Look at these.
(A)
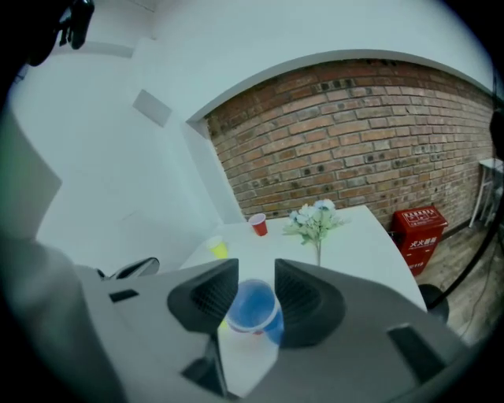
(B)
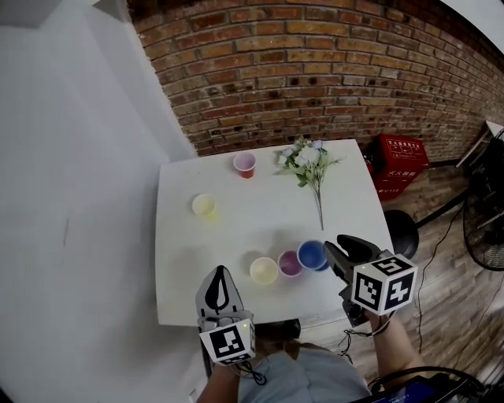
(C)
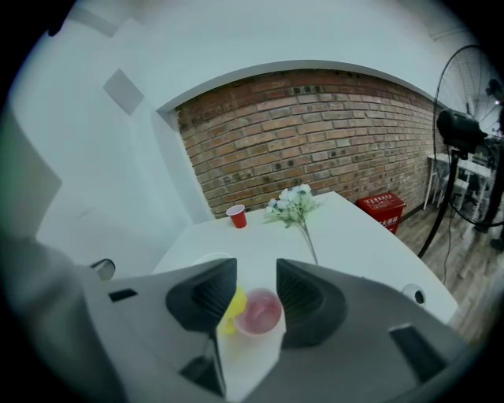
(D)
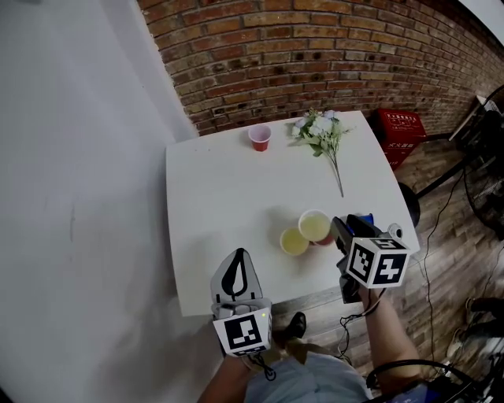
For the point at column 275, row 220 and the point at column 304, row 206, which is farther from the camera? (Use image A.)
point at column 275, row 220
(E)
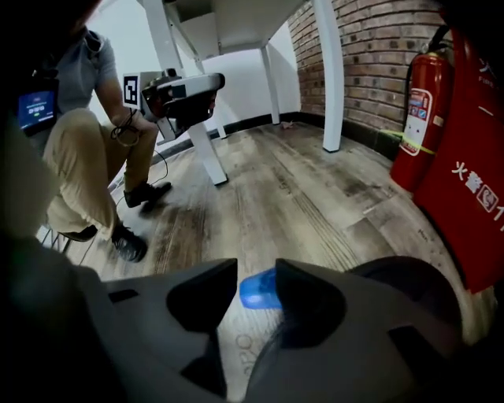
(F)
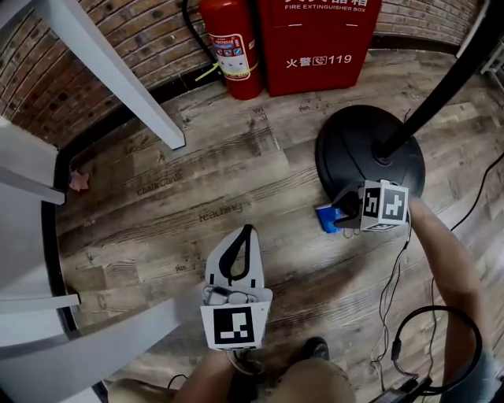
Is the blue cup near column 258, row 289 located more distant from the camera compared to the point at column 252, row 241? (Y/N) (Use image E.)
N
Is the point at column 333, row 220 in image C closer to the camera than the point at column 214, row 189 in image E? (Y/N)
Y
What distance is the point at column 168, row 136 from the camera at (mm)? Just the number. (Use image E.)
178
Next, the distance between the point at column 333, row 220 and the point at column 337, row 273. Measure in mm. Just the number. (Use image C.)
353
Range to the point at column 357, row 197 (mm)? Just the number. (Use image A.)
582
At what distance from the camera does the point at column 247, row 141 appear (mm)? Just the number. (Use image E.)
768
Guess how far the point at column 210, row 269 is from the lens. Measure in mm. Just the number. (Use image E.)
67
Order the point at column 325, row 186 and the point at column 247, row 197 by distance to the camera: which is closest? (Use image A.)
point at column 325, row 186
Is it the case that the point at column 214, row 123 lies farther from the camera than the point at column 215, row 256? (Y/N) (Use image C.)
Y
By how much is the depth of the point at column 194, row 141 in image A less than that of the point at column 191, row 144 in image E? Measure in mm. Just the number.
437
